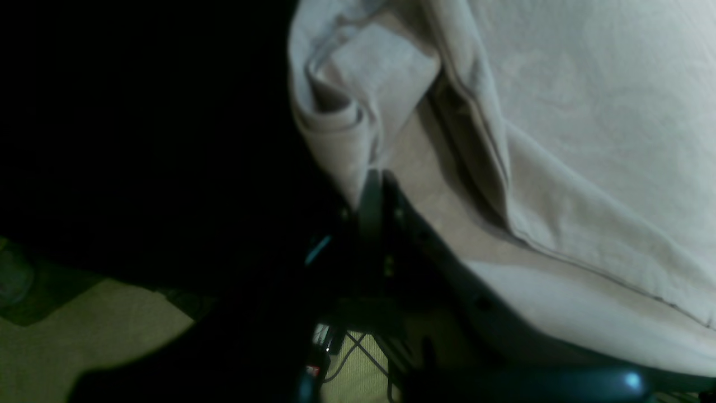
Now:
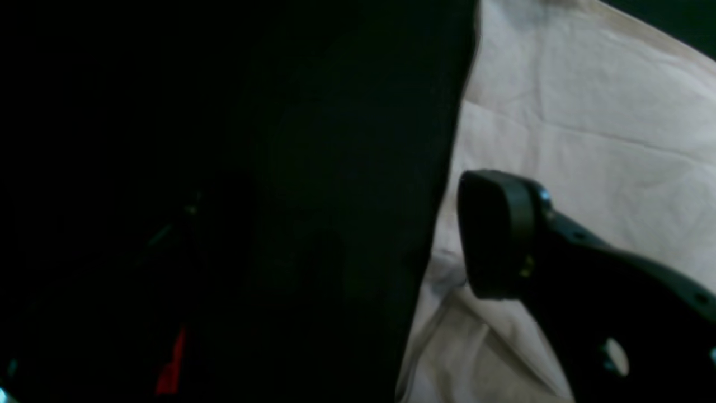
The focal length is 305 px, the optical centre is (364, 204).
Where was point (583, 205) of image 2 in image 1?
out of view
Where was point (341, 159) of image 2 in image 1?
out of view
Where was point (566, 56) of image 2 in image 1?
out of view
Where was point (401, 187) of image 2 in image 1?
out of view
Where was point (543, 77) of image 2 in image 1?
out of view
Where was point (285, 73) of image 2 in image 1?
out of view
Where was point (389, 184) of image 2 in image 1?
out of view
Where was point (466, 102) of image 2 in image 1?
out of view
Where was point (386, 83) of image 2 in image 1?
out of view
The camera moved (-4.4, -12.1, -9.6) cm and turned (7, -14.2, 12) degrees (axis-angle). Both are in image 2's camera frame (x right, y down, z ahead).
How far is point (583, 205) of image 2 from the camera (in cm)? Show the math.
In image 1: out of view, so can't triangulate
Estimated depth ≈ 23.1 cm
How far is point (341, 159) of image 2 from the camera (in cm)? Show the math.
In image 1: out of view, so can't triangulate
Estimated depth ≈ 22.4 cm
